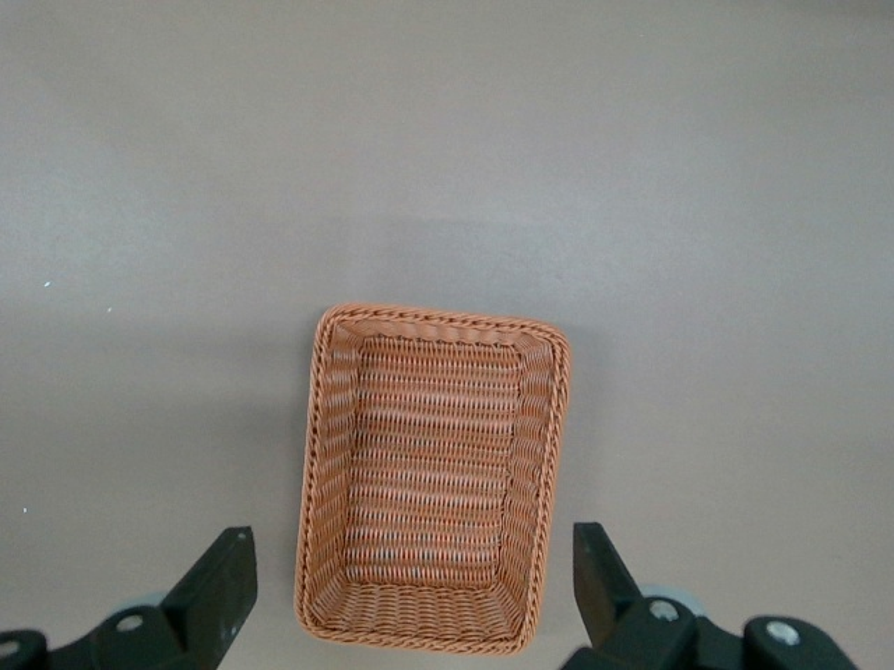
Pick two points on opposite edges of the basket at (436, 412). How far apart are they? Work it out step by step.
True size: about 23.9 cm
Edges: (304, 468), (552, 492)
Apparent size = sqrt((552 - 304)^2 + (492 - 468)^2) = 249 px
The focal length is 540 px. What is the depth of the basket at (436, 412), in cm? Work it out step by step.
Distance = focal length * true size / apparent size = 540 * 23.9 / 249 = 51.8 cm
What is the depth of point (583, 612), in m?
0.139
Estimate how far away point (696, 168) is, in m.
0.551
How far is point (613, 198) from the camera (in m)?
0.555
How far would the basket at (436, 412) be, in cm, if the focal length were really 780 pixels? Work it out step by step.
Distance = focal length * true size / apparent size = 780 * 23.9 / 249 = 74.9 cm
